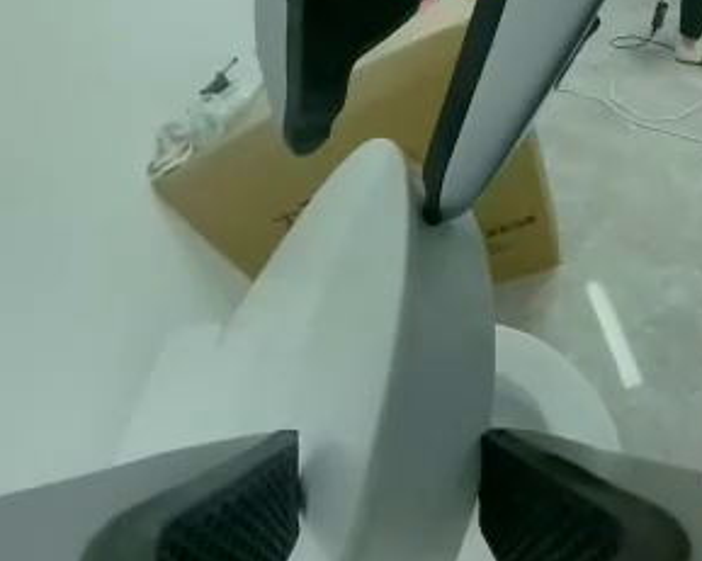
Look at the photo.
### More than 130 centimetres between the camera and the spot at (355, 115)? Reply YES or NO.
NO.

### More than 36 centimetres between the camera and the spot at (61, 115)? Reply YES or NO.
YES.

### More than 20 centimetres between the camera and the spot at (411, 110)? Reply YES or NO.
YES.

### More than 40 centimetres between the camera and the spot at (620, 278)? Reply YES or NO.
YES.

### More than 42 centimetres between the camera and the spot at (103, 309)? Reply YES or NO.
YES.

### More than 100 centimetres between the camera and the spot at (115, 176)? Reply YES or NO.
NO.

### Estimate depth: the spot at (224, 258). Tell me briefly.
That's 97.6 centimetres.

